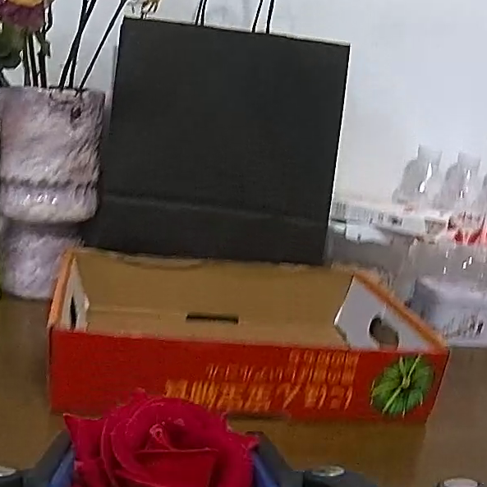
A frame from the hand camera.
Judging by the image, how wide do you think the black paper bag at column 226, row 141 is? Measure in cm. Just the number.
25.4
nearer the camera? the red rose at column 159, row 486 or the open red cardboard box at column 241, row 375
red rose
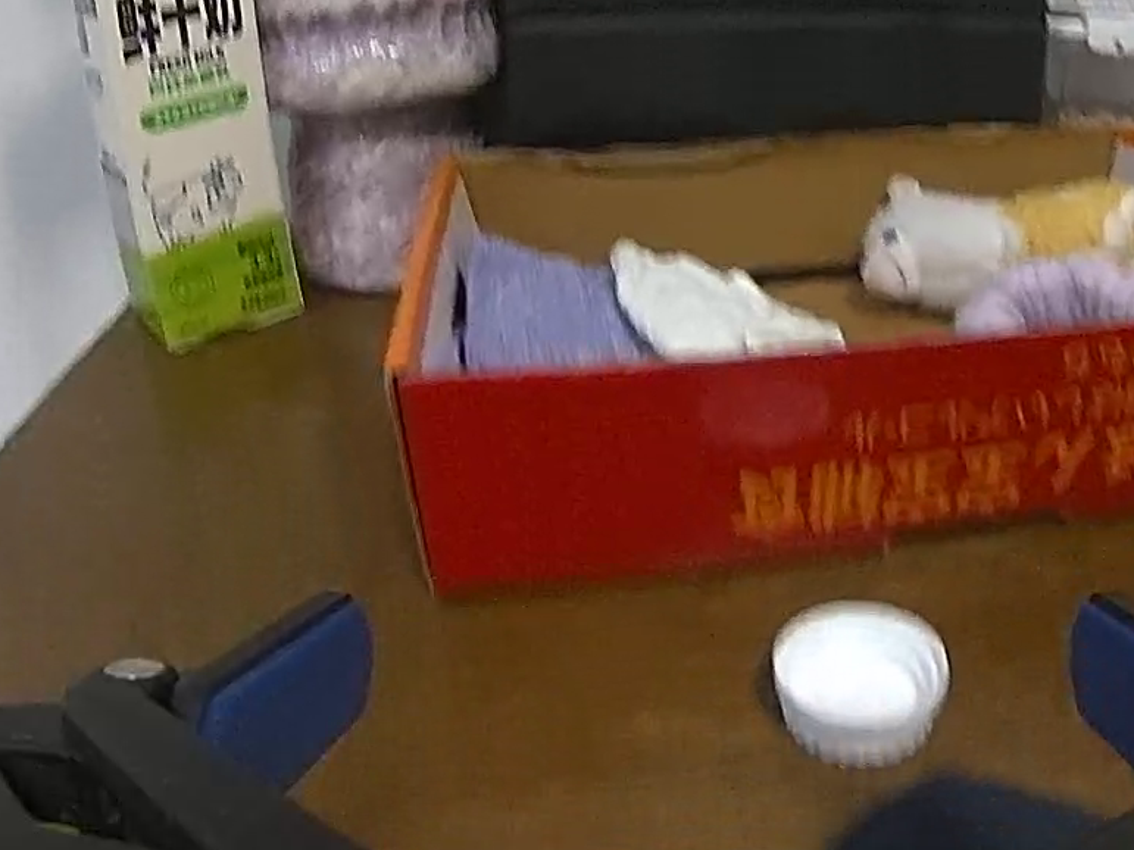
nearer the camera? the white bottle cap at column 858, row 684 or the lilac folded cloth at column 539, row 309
white bottle cap
